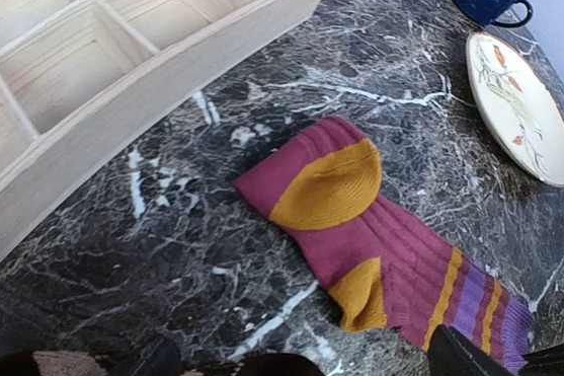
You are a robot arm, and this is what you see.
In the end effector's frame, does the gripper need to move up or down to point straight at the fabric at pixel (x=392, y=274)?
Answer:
down
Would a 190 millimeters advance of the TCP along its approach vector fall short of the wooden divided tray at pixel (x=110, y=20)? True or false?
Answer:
false
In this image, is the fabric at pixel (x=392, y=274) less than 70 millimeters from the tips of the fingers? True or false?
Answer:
false
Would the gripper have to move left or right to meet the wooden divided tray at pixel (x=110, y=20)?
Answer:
left
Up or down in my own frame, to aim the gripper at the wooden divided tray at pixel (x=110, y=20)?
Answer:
up
